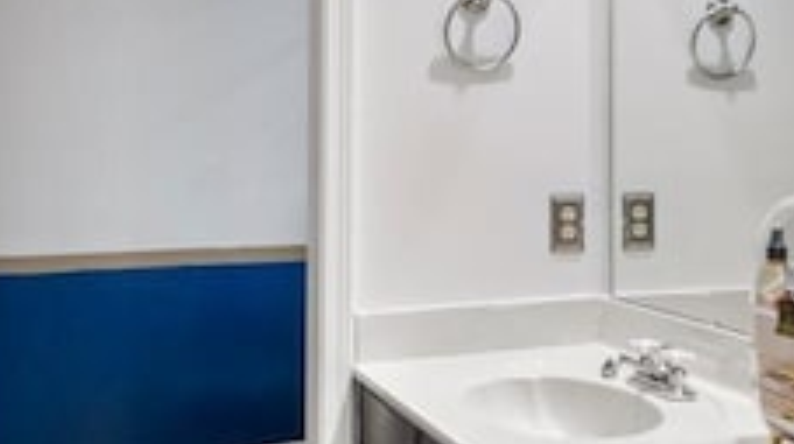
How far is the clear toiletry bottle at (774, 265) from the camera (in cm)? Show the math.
Edge pixels: (780, 226), (768, 303)
Physical span ≈ 12.1 cm
Apparent span = √((780 - 768)² + (303 - 226)²) = 78 px
Focal length ≈ 1010 px
Distance = focal length × physical span / apparent span = 1010 × 12.1 / 78 = 156.7 cm
